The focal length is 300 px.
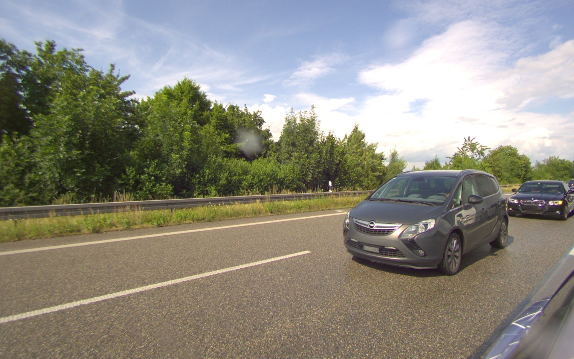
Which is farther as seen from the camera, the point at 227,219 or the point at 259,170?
the point at 259,170

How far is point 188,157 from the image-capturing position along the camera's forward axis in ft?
44.8

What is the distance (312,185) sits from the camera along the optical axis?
18289 millimetres

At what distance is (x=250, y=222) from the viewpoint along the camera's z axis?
990cm

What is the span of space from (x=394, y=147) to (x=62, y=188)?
27.0m

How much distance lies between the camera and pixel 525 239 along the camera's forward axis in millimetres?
7101

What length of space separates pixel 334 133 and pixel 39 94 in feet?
65.3

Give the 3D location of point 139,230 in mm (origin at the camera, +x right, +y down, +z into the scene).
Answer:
(-4048, 1474, 8344)

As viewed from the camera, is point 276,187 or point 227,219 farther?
point 276,187

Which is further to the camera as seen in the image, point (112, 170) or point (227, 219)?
point (112, 170)

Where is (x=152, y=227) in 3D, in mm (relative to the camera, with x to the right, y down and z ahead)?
(-3965, 1493, 9011)

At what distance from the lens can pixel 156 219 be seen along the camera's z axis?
9.13m

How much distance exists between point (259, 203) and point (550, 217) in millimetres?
10952

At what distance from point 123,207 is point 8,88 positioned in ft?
28.1

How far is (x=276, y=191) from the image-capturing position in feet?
53.4

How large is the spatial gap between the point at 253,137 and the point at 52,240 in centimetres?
1875

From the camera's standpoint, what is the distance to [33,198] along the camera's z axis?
1065 centimetres

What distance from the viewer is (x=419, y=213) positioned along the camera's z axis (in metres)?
4.54

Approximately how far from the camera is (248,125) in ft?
78.6

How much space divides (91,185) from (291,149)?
11.1 m

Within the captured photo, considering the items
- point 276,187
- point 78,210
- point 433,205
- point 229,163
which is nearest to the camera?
point 433,205

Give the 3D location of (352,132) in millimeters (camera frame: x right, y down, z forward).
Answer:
(6760, -4113, 29014)

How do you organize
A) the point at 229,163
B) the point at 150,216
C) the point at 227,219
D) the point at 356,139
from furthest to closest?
the point at 356,139 > the point at 229,163 > the point at 227,219 > the point at 150,216
